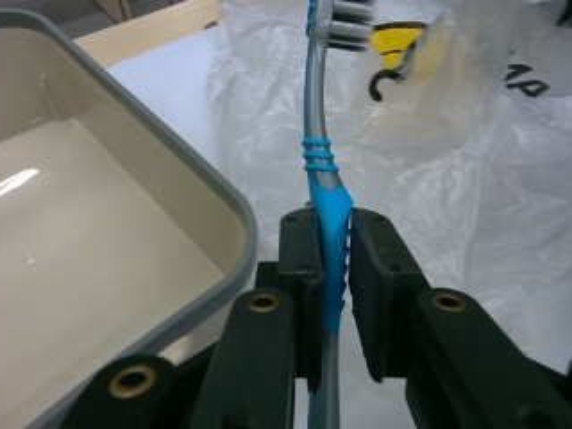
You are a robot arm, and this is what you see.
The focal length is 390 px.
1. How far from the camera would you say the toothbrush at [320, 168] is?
around 0.090 m
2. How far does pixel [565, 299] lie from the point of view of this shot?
around 0.268 m
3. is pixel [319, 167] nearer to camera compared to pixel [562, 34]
yes
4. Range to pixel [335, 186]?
around 0.090 m
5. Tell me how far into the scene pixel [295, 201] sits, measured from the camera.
around 0.298 m
